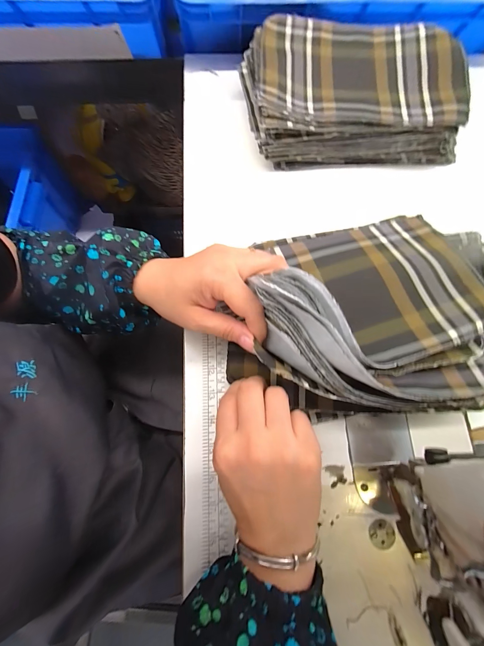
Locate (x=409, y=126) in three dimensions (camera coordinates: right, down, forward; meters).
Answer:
(0.199, -0.233, 0.311)

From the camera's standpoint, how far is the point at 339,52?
0.34 meters

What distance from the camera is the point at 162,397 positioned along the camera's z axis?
0.42m

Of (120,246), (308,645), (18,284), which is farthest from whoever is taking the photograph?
(18,284)

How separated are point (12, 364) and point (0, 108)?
0.58m

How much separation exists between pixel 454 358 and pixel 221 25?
512 mm

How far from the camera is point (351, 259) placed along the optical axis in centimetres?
26.2

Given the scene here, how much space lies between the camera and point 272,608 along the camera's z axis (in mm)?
165

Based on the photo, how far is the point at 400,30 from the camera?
0.33m

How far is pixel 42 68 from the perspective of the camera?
0.40m

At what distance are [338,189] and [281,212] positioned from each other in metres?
0.09

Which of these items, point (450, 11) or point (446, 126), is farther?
point (450, 11)

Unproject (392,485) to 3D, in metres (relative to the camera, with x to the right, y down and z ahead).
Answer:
(0.142, 0.153, 0.246)

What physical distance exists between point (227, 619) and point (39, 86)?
723 millimetres

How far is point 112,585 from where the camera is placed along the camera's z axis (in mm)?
349

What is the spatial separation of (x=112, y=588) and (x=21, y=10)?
0.76 meters

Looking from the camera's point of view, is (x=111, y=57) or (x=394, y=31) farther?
(x=111, y=57)

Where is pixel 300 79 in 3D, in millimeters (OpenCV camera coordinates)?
(72, -299, 322)

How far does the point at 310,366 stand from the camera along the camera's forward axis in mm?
211

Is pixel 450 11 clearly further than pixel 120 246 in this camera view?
Yes

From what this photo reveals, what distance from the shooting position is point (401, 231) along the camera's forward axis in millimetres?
286

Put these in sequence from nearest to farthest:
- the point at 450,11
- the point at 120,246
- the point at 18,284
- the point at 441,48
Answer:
the point at 120,246 < the point at 18,284 < the point at 441,48 < the point at 450,11

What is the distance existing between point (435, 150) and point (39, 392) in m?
0.55
